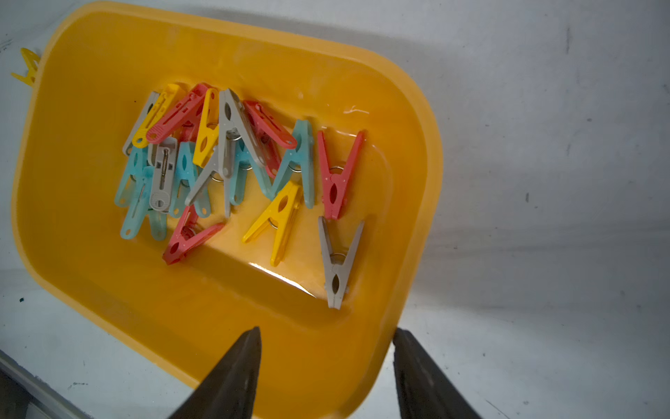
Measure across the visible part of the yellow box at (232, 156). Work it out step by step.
Physical size ≈ 16.8 cm
Opposite edges: (181, 379), (262, 28)
Size in the image = √((262 - 181)² + (379 - 28)²) = 360 px
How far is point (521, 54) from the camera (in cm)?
13.9
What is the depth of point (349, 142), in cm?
16.1
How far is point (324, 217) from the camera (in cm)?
16.5
